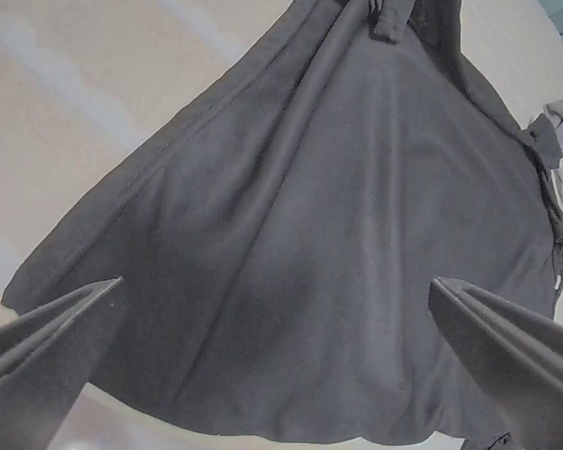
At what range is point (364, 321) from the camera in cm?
19.6

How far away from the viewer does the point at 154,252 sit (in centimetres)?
13.3

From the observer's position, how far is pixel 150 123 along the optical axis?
0.459ft

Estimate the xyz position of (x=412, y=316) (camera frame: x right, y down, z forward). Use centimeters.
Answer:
(8.7, 6.5, 22.1)

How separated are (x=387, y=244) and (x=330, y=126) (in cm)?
8.4

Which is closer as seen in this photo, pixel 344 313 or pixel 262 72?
pixel 262 72

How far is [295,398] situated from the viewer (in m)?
0.170

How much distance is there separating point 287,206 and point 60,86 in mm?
124

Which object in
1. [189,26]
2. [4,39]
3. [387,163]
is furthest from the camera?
[387,163]

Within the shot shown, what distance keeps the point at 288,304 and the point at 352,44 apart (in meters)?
0.179

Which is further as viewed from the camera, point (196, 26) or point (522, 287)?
point (522, 287)

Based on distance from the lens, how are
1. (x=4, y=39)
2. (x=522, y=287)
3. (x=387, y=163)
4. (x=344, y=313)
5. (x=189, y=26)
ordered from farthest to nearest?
(x=522, y=287)
(x=387, y=163)
(x=344, y=313)
(x=189, y=26)
(x=4, y=39)

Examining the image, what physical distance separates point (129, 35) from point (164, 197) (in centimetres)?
8.2

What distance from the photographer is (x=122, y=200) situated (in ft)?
0.415

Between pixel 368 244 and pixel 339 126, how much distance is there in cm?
7.5

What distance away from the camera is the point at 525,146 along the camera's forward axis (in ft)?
1.210

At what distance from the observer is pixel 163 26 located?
14.2 centimetres

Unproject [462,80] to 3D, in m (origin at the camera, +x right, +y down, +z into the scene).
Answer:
(0.186, -0.135, 0.284)

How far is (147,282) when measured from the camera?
0.431 feet

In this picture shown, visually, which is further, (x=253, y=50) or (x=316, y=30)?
(x=316, y=30)

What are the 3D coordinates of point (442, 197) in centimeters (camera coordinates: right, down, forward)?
(13.0, -1.7, 25.4)

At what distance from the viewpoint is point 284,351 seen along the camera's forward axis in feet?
0.549

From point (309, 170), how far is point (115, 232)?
0.106 m
